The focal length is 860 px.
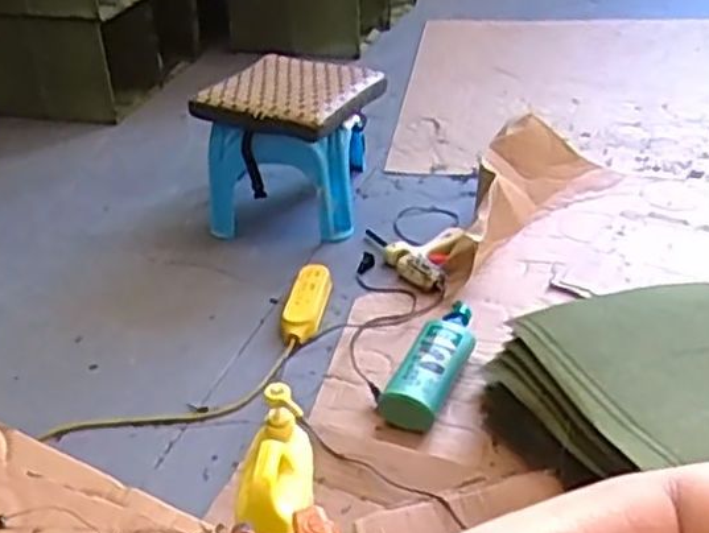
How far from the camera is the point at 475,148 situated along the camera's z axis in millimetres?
1934

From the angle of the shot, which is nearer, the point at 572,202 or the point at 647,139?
the point at 572,202

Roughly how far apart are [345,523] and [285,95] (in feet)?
2.662

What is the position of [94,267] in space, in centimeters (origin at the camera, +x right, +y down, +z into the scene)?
(-50.0, 0.1, 163.2)

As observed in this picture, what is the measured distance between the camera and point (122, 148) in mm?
2069

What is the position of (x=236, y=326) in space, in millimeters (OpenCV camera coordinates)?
(-203, 104, 1477)

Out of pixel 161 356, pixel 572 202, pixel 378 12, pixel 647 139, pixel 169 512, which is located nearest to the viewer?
pixel 169 512

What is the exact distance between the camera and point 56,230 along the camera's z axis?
174.5 centimetres

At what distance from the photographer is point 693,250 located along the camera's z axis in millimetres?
1545

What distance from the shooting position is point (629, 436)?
0.979 meters

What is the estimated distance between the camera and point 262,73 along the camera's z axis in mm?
1627

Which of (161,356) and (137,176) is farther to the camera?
(137,176)

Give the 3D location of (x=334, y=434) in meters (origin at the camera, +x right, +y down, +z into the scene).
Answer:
(-0.027, 0.229, 1.163)

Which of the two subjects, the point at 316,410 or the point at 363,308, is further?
the point at 363,308

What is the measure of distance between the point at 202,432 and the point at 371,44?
163.3 cm

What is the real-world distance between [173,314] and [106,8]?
3.223 feet

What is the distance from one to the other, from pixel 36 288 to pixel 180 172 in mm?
512

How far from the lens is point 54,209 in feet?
5.921

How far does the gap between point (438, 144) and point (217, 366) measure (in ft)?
2.696

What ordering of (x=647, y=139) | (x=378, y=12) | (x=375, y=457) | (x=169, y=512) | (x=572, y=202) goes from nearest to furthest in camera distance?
(x=169, y=512), (x=375, y=457), (x=572, y=202), (x=647, y=139), (x=378, y=12)

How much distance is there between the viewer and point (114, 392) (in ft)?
4.425

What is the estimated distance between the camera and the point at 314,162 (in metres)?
1.567

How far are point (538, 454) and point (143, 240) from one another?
93.9 centimetres
